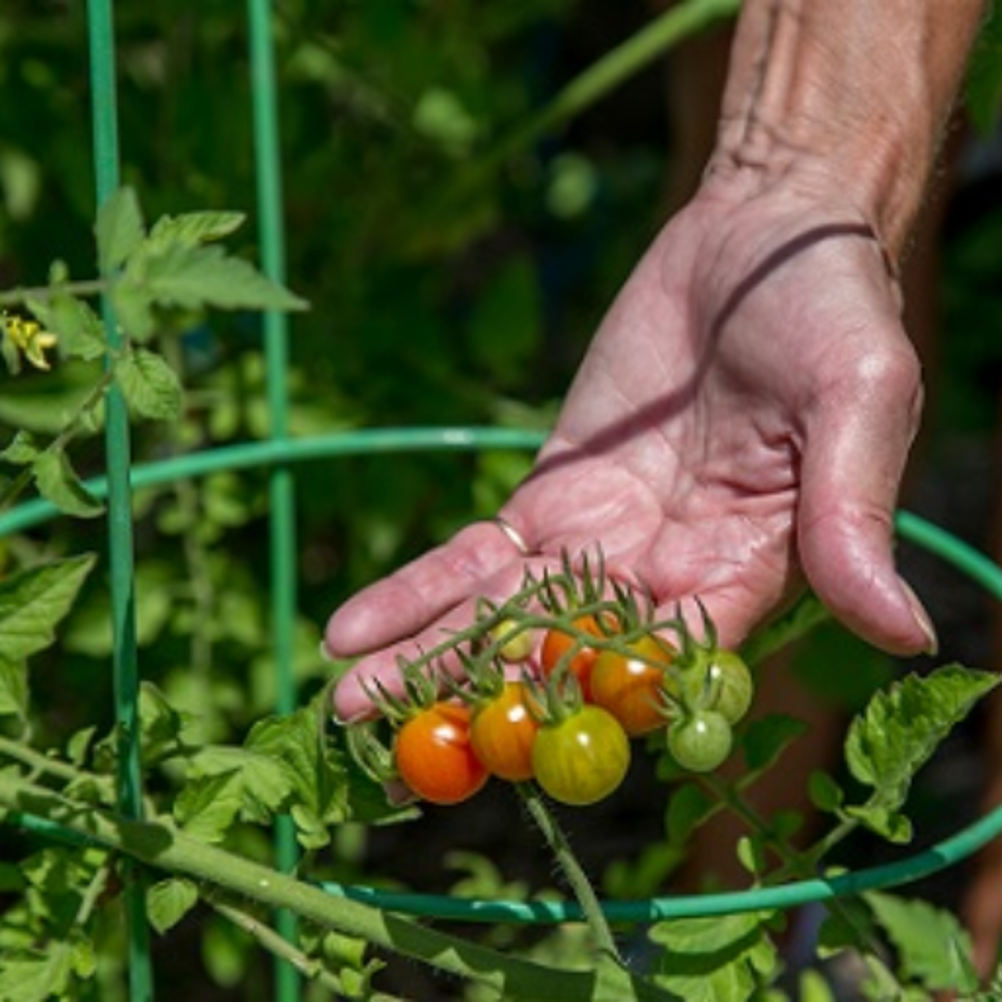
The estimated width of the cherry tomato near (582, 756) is 0.024 meters.
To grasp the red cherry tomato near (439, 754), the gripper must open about 0.025 meters.
